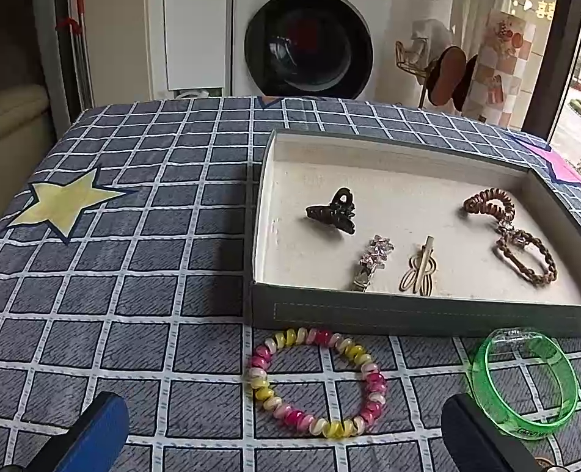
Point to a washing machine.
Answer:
[311, 35]

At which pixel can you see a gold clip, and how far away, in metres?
[421,270], 0.252 metres

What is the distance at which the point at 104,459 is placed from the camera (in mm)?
79

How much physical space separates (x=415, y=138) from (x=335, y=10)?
95.2 cm

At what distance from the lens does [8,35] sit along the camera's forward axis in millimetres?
984

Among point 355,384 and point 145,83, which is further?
point 145,83

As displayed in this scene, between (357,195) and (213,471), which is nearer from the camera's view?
(213,471)

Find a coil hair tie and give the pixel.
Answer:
[492, 206]

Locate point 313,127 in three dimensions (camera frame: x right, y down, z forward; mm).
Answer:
(28, -134, 453)

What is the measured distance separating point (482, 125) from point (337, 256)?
448 mm

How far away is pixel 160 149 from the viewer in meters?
0.39

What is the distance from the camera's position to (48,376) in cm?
17.0

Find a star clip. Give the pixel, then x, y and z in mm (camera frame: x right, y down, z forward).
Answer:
[372, 261], at (55, 16, 247)

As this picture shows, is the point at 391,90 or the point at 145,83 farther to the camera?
the point at 391,90

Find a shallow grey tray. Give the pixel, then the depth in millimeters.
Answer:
[440, 312], 198 millimeters

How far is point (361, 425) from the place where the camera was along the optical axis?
0.525 feet

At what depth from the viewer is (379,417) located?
171mm

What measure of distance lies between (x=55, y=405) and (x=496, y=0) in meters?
1.61

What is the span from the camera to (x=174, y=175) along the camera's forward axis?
0.34 metres

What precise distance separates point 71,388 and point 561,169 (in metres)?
0.66

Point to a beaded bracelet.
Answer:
(317, 383)

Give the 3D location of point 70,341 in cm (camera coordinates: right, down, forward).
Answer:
(-13.2, 5.9, 19.2)

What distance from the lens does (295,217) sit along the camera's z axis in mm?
296
